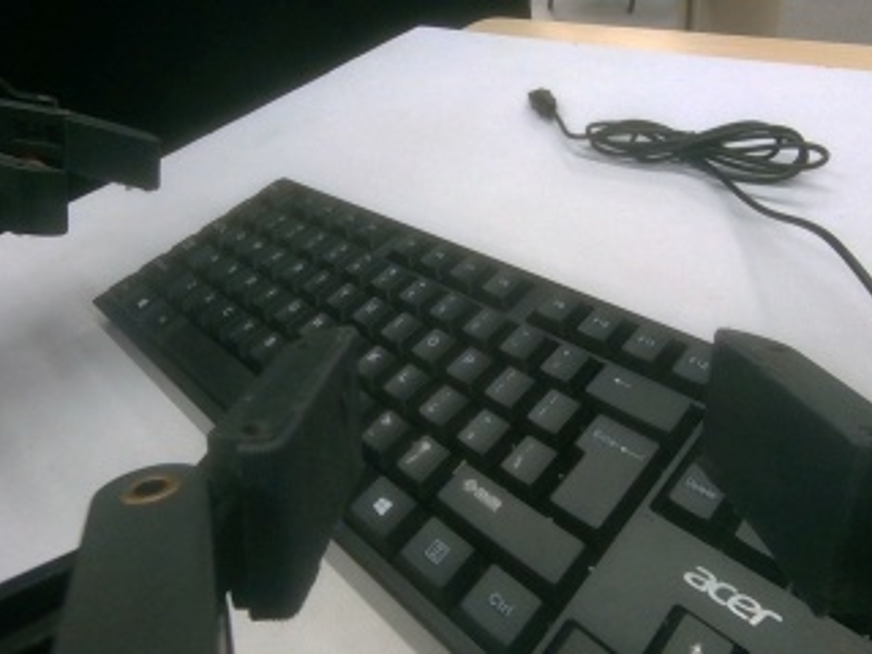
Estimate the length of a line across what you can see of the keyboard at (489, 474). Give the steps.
Actual span ≈ 12.5 cm
Endpoints: (381, 585), (642, 318)
Span in pixels = √((642 - 381)² + (585 - 318)²) = 373 px
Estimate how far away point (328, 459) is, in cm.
8.1
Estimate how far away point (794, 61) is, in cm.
46.2
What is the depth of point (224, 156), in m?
0.453
